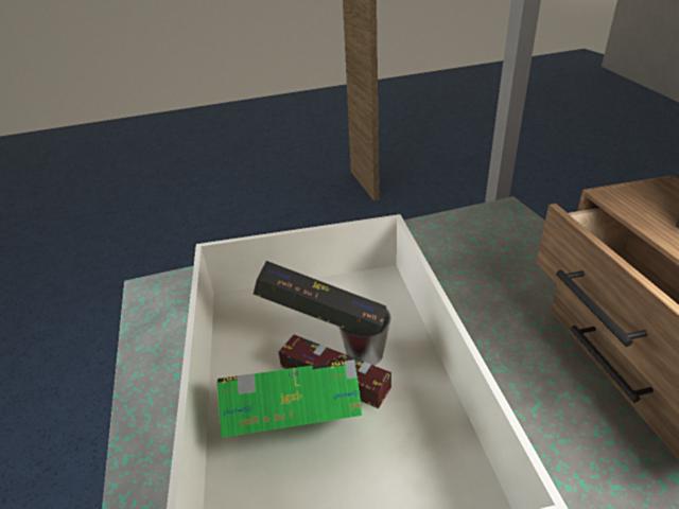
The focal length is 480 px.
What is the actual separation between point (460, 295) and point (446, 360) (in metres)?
0.195

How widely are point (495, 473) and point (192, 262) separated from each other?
2267 millimetres

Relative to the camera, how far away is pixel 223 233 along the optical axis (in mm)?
2874

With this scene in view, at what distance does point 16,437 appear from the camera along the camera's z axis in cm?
179.4

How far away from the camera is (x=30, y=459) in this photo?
1715mm

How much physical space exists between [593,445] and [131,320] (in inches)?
31.83

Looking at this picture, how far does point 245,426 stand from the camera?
62.9 centimetres

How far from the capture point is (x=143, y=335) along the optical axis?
898 mm

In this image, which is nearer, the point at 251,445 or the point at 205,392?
the point at 251,445

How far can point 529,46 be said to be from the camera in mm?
1765

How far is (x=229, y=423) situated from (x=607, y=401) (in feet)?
1.803

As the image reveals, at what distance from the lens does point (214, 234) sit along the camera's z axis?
9.417ft

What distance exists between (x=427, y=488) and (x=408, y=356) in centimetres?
22.7

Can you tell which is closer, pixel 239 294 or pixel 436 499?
pixel 436 499

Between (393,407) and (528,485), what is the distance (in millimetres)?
233

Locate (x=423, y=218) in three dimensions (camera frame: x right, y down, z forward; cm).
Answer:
(20.4, -8.6, 117.4)

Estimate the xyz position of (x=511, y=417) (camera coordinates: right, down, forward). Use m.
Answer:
(0.203, 0.192, 0.572)

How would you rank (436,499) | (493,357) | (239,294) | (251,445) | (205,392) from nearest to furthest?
(436,499), (251,445), (205,392), (493,357), (239,294)

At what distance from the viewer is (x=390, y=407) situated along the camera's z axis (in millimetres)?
732

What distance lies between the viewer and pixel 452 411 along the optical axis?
720 mm

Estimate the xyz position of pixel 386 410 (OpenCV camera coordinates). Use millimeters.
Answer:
(71, 235, 728)

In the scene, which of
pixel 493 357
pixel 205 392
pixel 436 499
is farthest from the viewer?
pixel 493 357
